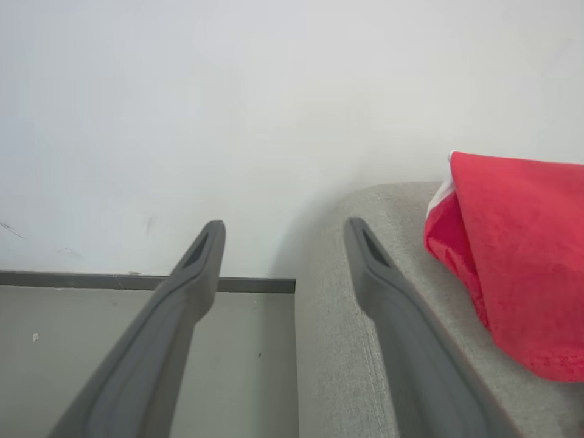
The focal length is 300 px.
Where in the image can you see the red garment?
(548,255)

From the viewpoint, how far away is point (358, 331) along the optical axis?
0.238 m

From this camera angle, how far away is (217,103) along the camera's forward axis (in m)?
0.347

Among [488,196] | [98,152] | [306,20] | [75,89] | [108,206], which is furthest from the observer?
[108,206]

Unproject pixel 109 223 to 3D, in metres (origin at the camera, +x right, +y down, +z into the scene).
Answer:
(-0.305, 0.008, 0.479)

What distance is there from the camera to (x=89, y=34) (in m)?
0.290

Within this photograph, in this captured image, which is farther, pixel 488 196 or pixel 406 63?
pixel 406 63

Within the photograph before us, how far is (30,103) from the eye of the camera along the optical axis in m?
0.335

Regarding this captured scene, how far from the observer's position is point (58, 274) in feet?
1.862

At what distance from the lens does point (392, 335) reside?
0.072 metres

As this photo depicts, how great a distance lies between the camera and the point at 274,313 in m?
0.601

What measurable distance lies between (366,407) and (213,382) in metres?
0.375

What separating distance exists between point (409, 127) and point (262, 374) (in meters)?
0.447

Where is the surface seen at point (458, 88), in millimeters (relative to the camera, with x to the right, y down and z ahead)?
(184, -145, 344)

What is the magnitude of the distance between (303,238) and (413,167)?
0.663ft

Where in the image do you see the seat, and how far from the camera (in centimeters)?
(335,353), 25.0 centimeters

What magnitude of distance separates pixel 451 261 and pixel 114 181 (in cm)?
43.1

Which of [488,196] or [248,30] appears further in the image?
[248,30]

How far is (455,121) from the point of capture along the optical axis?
0.372 meters
